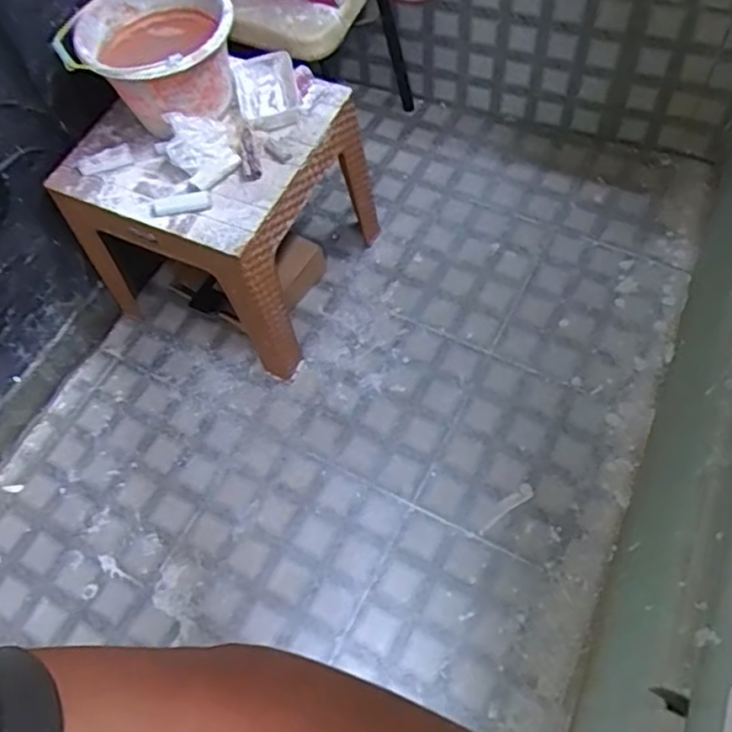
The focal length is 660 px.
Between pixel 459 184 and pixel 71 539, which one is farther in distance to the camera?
pixel 459 184

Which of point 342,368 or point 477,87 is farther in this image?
point 477,87

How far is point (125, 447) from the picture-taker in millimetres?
1411

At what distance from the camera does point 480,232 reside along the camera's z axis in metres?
1.677

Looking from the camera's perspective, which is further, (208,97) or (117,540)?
(117,540)

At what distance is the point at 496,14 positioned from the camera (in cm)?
151.9

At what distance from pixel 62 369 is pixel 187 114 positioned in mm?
640

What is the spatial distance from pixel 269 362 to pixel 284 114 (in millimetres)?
544

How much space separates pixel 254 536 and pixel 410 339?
564 millimetres

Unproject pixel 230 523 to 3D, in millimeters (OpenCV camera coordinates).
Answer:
(-278, 325, 1352)

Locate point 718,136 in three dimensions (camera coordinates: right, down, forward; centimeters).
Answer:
(85.7, -55.8, 159.8)

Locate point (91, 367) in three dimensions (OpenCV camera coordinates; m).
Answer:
(-0.623, 0.003, 1.490)

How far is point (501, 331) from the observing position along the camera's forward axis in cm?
153.5

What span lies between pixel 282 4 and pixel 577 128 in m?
0.865

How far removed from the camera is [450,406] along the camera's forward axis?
145.6cm

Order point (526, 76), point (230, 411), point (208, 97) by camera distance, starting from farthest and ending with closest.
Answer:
1. point (526, 76)
2. point (230, 411)
3. point (208, 97)

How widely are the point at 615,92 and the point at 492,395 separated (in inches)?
31.72

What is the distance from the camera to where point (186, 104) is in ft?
3.806

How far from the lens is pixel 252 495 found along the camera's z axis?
4.501 feet

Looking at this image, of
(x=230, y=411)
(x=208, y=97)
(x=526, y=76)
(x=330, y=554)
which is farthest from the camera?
(x=526, y=76)

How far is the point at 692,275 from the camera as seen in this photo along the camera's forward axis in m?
1.524

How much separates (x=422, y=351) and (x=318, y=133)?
1.810 feet

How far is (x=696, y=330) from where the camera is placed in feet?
4.616
